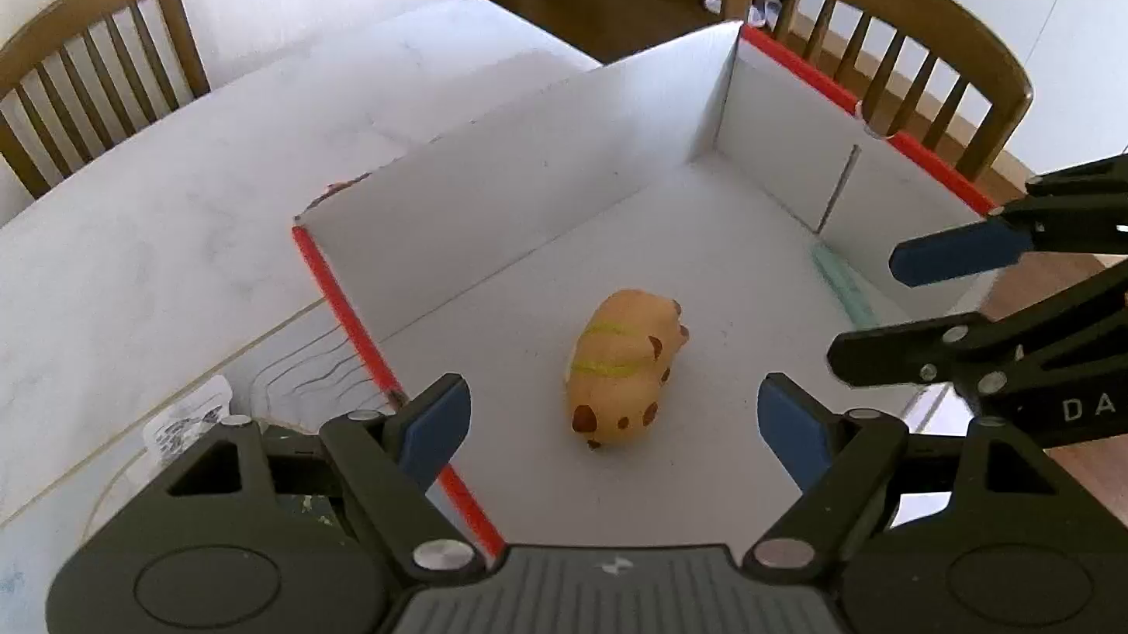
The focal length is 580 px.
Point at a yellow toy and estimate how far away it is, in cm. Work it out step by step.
Location: (631, 338)
Endpoints: (588, 445), (651, 294)
Span in the image = √((651 − 588)² + (445 − 294)²) = 164 px
Physical span ≈ 7.7 cm
Depth = focal length × physical span / span in the image = 580 × 7.7 / 164 = 27.2 cm
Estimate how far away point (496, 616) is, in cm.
5.0
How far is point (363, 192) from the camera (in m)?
0.237
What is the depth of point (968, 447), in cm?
7.8
